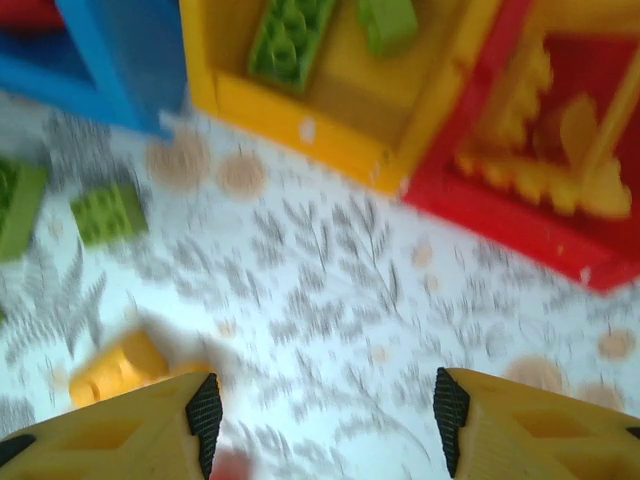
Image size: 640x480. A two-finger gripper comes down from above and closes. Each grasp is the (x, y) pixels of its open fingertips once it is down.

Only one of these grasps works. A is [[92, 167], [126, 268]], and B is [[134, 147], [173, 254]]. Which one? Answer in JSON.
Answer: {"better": "A", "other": "slips"}

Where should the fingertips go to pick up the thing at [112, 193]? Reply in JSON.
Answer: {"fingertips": [[108, 257], [127, 173]]}

